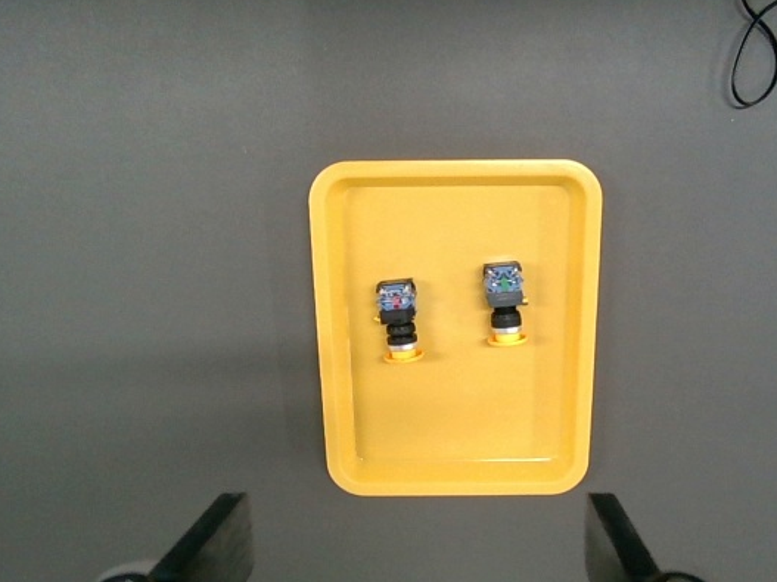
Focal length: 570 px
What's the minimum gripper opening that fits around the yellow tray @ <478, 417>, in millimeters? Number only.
263
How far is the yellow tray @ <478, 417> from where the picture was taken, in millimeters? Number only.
593
